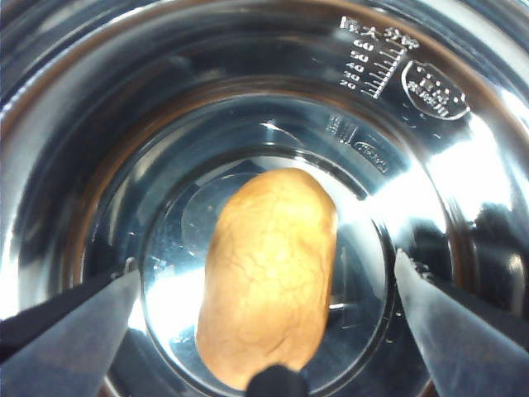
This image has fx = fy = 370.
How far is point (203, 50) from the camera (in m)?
0.13
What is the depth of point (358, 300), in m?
0.18
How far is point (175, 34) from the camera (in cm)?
11.6
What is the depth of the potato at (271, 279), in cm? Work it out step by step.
True size: about 4.7 cm
Edges: (205, 270), (331, 288)
Apparent size = sqrt((331 - 205)^2 + (288 - 270)^2) = 127 px
Depth = focal length * true size / apparent size = 370 * 4.7 / 127 = 13.7 cm
